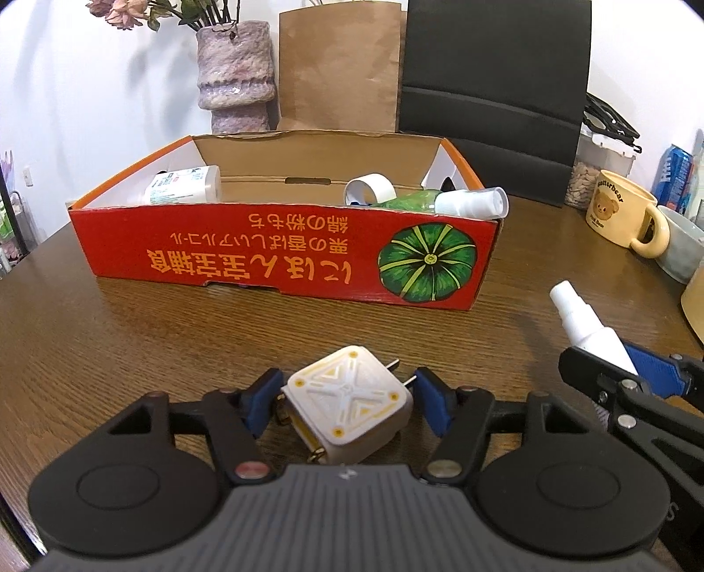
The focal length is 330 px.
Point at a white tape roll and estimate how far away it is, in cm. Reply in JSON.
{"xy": [370, 189], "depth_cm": 28.6}
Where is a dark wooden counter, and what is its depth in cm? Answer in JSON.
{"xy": [145, 335], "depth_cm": 19.1}
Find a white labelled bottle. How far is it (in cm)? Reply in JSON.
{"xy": [185, 185], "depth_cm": 24.4}
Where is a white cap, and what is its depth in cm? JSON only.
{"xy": [467, 203], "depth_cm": 17.3}
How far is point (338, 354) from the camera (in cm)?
14.2
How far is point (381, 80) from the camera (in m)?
0.406
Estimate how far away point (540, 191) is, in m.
0.393
